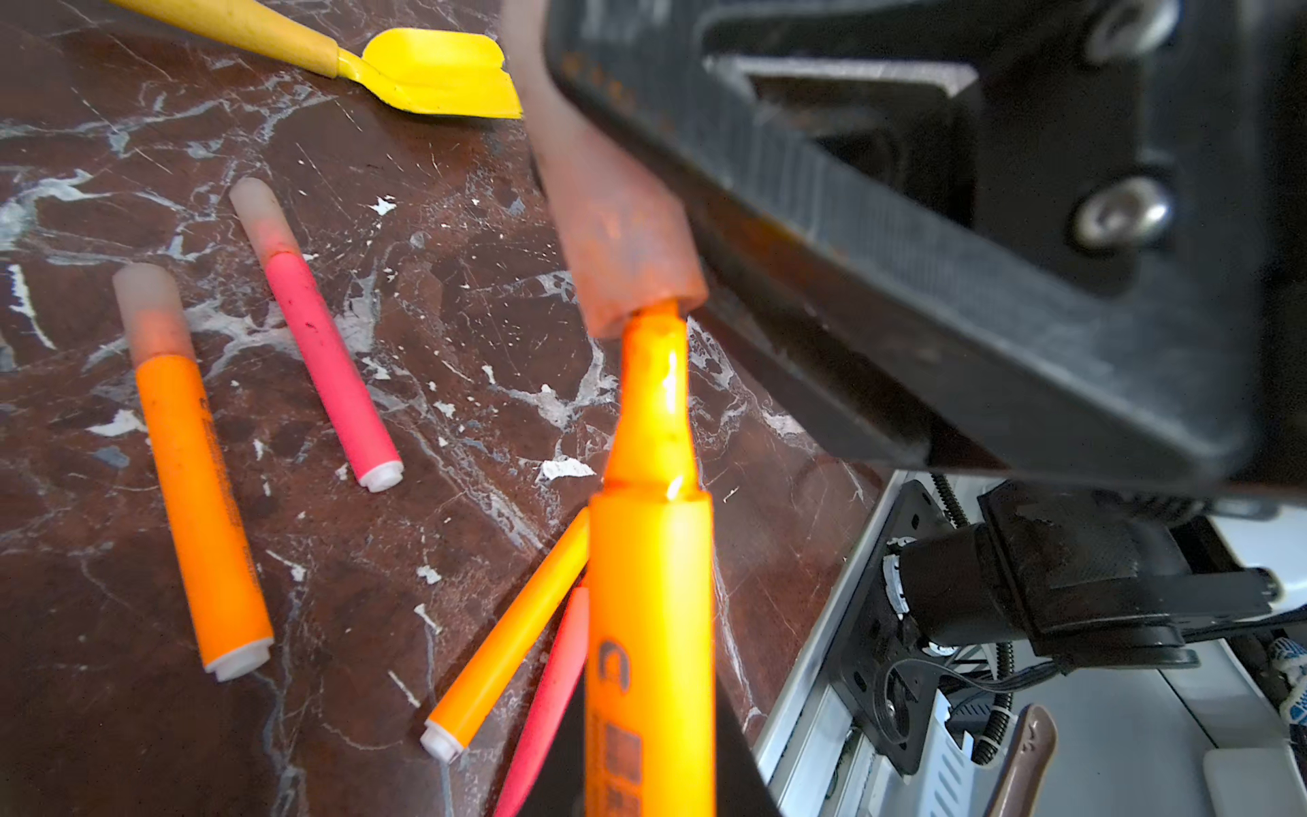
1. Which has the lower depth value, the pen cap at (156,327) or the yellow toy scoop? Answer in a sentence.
The pen cap is closer to the camera.
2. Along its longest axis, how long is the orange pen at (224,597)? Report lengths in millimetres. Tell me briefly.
Looks like 134 millimeters.
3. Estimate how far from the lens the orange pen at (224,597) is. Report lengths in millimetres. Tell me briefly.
135 millimeters.
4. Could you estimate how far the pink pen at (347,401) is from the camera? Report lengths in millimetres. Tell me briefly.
Somewhere near 176 millimeters.
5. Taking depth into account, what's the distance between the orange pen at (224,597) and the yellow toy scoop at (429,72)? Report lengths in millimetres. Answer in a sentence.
That's roughly 289 millimeters.
